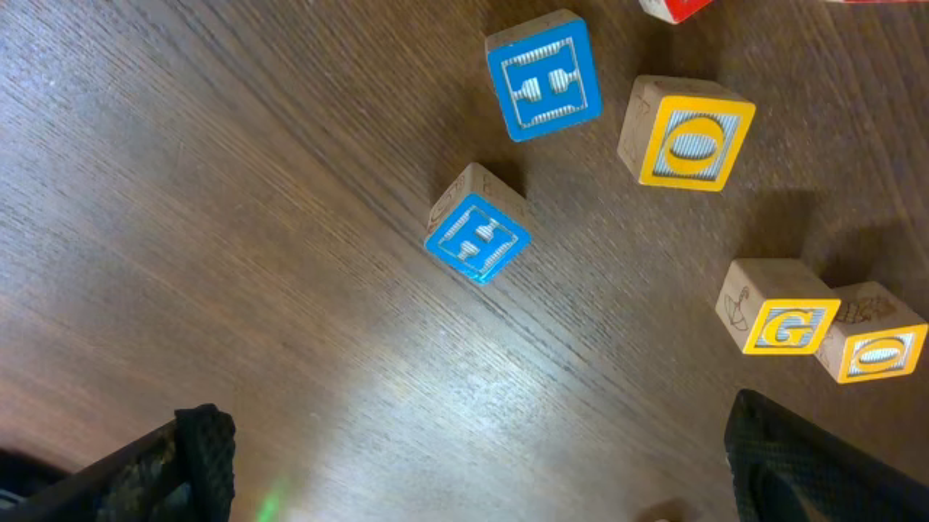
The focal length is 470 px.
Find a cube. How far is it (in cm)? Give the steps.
Position in the image: (775, 303)
Edge pixels: (778, 260), (778, 354)
Apparent span = 354 - 260 = 94 px
Physical span ~ 4.1 cm
Distance = focal length * physical span / apparent span = 470 * 4.1 / 94 = 20.5 cm
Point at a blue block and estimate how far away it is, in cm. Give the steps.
Position in the image: (479, 238)
Edge pixels: (446, 217), (508, 262)
Apparent span = sqrt((508 - 446)**2 + (262 - 217)**2) = 77 px
Physical span ~ 3.0 cm
Distance = focal length * physical span / apparent span = 470 * 3.0 / 77 = 18.3 cm
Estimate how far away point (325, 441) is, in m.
0.30
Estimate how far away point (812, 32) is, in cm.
16.0
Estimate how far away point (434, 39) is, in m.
0.17
